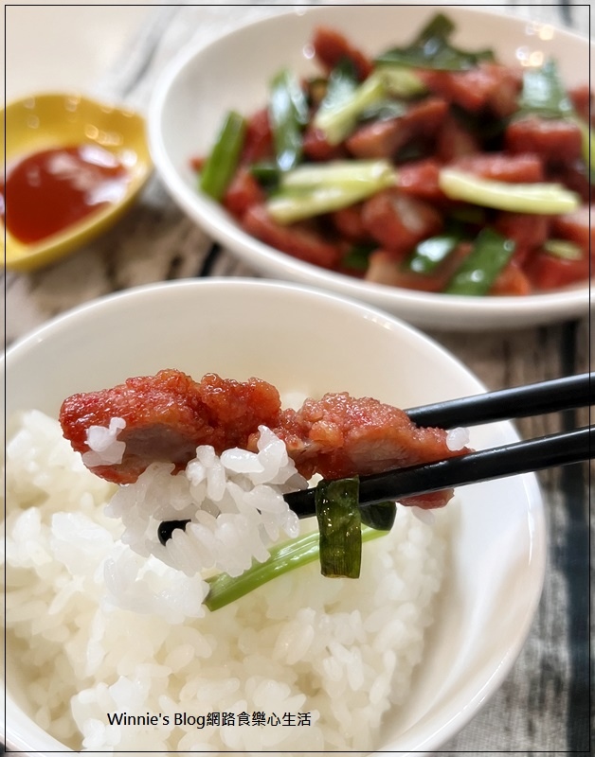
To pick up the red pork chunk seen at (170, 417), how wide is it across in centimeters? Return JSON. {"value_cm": 1.8}
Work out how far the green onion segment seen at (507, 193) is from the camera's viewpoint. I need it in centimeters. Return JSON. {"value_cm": 35.1}
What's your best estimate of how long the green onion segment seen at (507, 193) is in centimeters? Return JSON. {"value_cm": 4.9}
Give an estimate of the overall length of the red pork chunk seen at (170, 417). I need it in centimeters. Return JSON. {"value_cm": 4.1}
